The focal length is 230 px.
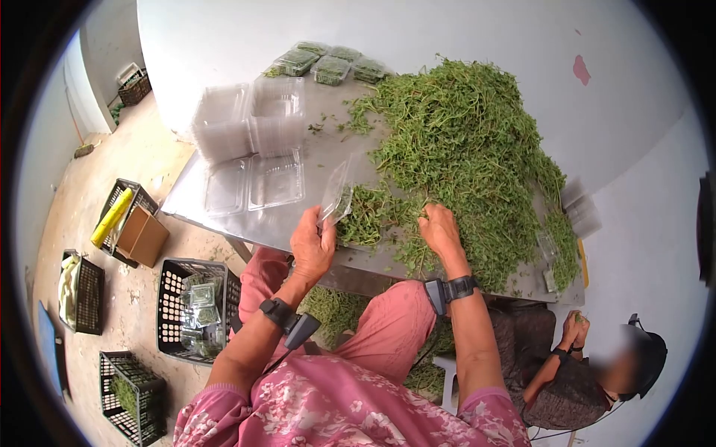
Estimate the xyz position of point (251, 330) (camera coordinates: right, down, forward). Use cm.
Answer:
(-17.6, 15.4, 29.6)

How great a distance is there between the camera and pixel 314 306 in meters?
1.107

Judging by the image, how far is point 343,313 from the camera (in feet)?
3.640

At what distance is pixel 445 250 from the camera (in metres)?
0.394

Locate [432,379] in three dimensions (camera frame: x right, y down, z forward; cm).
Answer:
(37.7, 85.6, 107.5)

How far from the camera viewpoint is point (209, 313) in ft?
2.747

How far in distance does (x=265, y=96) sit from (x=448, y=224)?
472 millimetres

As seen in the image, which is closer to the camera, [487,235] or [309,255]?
[309,255]

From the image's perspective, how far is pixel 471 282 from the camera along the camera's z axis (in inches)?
14.15

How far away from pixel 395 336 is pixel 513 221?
0.439m

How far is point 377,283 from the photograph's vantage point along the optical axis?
1146mm

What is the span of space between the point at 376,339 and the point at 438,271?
7.62 inches

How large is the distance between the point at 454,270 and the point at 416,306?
98 millimetres

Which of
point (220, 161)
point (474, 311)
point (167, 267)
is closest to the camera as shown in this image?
point (474, 311)

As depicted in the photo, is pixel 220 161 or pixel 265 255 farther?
pixel 265 255

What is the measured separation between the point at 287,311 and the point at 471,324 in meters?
0.309

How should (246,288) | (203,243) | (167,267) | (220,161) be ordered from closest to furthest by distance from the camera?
1. (220,161)
2. (246,288)
3. (167,267)
4. (203,243)

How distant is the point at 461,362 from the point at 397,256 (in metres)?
0.245

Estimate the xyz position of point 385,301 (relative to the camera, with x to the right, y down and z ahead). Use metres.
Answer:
(0.038, 0.144, 0.450)

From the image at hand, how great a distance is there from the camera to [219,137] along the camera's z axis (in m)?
0.345

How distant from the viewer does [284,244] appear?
41.7 centimetres

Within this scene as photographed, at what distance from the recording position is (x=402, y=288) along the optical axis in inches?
17.17

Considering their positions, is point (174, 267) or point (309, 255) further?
point (174, 267)
